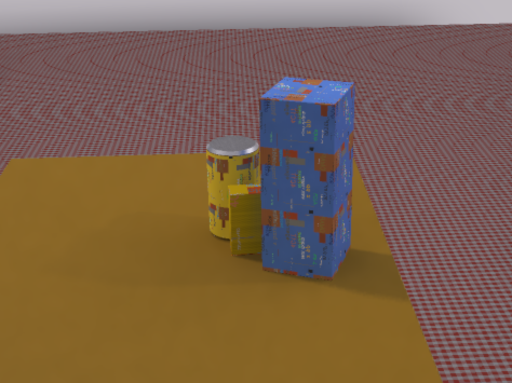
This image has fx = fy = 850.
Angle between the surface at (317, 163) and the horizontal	90 deg
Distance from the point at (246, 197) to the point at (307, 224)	4 inches
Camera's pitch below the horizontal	23 deg
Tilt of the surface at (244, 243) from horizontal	90 deg
